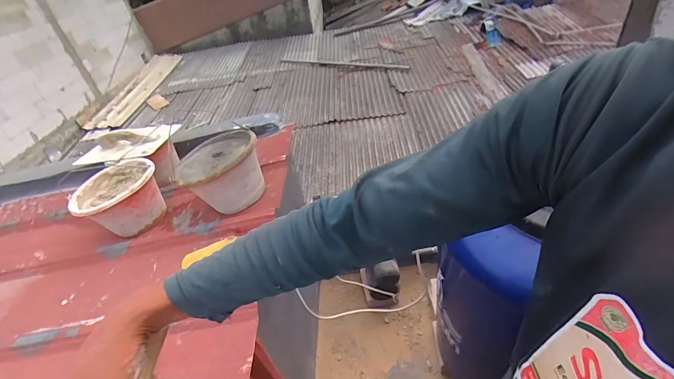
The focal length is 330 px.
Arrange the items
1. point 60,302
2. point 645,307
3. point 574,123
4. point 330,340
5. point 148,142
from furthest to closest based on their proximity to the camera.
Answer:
point 330,340 > point 148,142 > point 60,302 > point 574,123 > point 645,307

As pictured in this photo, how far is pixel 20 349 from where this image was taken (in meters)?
0.750

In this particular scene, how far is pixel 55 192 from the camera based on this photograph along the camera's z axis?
1.354 meters

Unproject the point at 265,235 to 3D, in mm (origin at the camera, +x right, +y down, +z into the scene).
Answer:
(-77, 50, 361)

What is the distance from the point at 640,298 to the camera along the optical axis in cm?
20.6

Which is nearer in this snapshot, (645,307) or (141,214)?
(645,307)

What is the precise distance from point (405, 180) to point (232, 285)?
20.4cm

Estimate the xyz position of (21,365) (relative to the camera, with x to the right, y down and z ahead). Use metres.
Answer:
(-0.671, 0.375, 0.711)

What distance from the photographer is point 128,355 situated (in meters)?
0.307

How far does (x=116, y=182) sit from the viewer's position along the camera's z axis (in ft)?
3.376

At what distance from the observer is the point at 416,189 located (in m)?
0.313

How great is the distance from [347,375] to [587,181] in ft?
4.676

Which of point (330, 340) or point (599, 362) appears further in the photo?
point (330, 340)

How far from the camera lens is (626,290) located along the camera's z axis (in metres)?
0.214

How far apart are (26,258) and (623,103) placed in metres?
1.456

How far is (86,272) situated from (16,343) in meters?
0.194

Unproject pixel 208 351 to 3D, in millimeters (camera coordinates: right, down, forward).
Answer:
(-236, 297, 615)

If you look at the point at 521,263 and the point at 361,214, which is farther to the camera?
the point at 521,263

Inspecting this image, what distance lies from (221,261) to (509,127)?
0.973 ft

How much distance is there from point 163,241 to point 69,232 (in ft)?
1.444

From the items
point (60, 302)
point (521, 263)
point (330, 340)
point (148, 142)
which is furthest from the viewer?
point (330, 340)

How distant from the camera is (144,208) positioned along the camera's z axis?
979 millimetres

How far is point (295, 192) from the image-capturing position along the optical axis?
1488 mm
